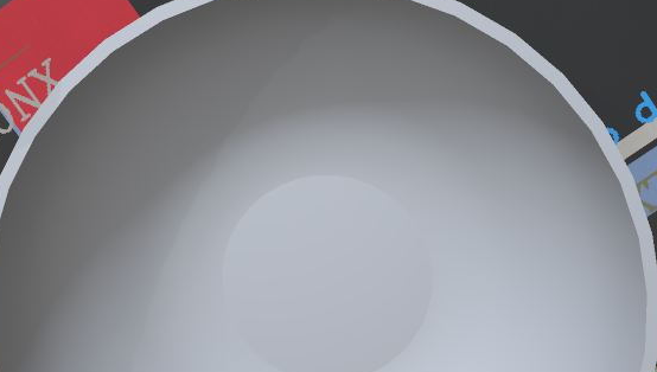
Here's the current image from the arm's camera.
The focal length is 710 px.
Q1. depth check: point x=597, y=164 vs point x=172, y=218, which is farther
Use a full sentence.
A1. Given point x=597, y=164 and point x=172, y=218, the farther one from the lens is point x=172, y=218.

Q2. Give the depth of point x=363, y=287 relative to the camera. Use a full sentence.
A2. Point x=363, y=287 has a depth from the camera of 20.5 cm.

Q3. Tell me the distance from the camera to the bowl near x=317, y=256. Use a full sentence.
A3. The depth of the bowl near x=317, y=256 is 20.5 cm.

